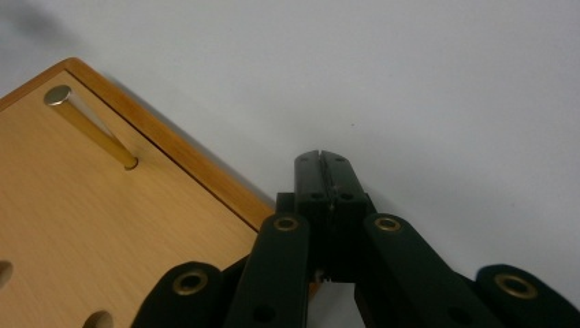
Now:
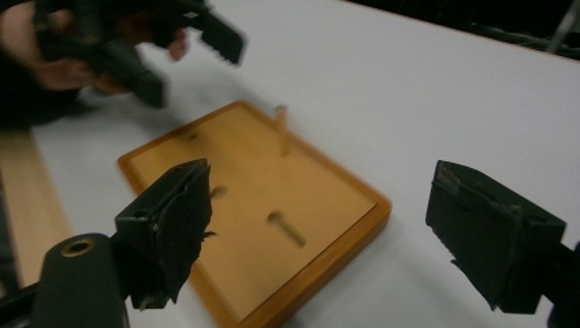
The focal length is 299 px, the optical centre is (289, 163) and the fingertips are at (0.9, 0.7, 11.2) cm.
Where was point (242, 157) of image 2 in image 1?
[56, 182]
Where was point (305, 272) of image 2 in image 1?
out of view
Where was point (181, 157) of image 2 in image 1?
out of view
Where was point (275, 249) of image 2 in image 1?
out of view
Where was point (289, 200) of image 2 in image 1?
[128, 273]
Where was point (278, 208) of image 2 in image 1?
[104, 306]
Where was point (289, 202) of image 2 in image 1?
[126, 284]
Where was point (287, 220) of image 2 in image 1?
out of view
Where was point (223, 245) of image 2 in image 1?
out of view
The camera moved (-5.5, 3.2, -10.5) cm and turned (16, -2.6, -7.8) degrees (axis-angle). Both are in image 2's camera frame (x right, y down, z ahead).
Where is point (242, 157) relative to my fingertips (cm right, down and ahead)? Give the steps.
Match in image 1: (56, 182)
Lens distortion: small
Without the rotation = (56, 182) rotated by (-16, 2.6, 7.8) degrees = (62, 235)
Disparity in x = 62 - 242 = -180 px
Pixels from centre = 62 - 289 = -227 px
Depth = (focal length * move right - pixels from centre * move ahead) / disparity = (299 * (-5.5) - (-227) * (-10.5)) / (-180) = (-1644.5 - 2383.5) / (-180) = -4028 / (-180) = 22.4 cm
Right of the camera = (x - centre x) * depth / focal length = (242 - 289) * 22.4 / 299 = -3.5 cm
Down from the camera = (y - centre y) * depth / focal length = (157 - 163) * 22.4 / 299 = -0.4 cm
Offset = (right, down, depth) - fingertips = (-3.5, -0.4, 22.4) - (0.9, 0.7, 11.2) = (-4.4, -1.1, 11.2) cm
Would the fingertips close on that exact spot? no
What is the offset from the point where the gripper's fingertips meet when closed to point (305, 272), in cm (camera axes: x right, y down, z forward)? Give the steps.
Match in image 1: out of view, so can't triangulate
Depth by eye ~ 15.6 cm
Right of the camera = (x - centre x) * depth / focal length = (305 - 289) * 15.6 / 299 = 0.8 cm
Down from the camera = (y - centre y) * depth / focal length = (272 - 163) * 15.6 / 299 = 5.7 cm
Offset = (right, down, depth) - fingertips = (0.8, 5.7, 15.6) - (0.9, 0.7, 11.2) = (-0.1, 5.0, 4.4) cm
Would the fingertips close on that exact spot? no
